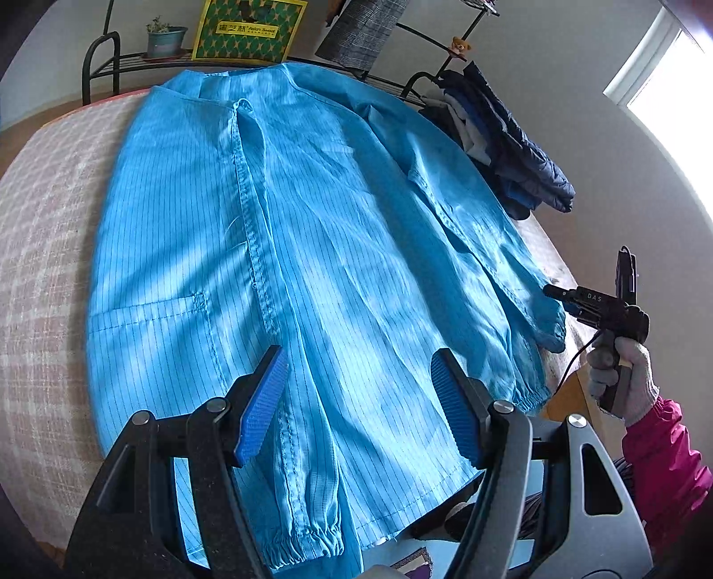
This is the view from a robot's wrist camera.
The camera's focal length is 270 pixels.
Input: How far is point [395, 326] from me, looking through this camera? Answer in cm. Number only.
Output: 22.6
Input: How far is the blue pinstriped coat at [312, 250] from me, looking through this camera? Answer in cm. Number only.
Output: 23.7
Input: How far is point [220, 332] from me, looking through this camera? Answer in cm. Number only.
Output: 16.7
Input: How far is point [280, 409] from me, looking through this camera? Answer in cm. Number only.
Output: 14.9
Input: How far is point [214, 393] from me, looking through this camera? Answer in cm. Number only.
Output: 14.5
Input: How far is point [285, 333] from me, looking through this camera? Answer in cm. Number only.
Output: 17.3
